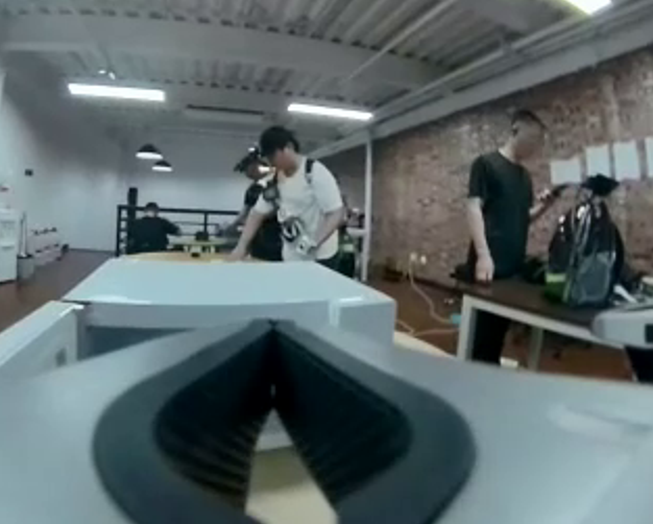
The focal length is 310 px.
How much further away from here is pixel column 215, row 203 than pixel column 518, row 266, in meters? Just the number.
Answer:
3.08
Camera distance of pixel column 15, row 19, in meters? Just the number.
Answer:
1.43
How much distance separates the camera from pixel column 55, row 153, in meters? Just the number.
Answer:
3.39
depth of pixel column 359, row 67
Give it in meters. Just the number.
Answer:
2.74
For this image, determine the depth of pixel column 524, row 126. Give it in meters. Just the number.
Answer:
1.45
